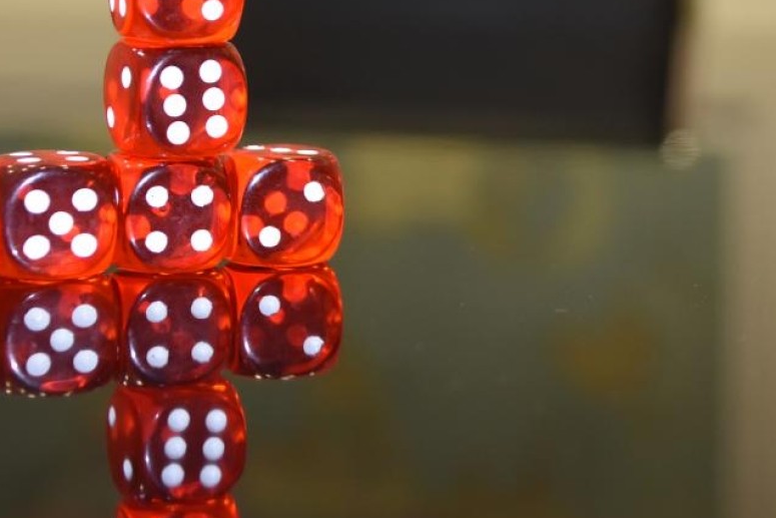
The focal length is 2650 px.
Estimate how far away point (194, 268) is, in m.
0.310
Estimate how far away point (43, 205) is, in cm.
30.2
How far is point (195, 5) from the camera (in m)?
0.334
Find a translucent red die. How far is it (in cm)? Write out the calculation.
Position in the image: (174, 99)
Endpoints: (102, 98), (248, 102)
Size in pixels = √((248 − 102)² + (102 − 98)²) = 146 px
Physical size ≈ 1.8 cm
Distance = focal length × physical size ÷ size in pixels = 2650 × 1.8 ÷ 146 = 32.7 cm
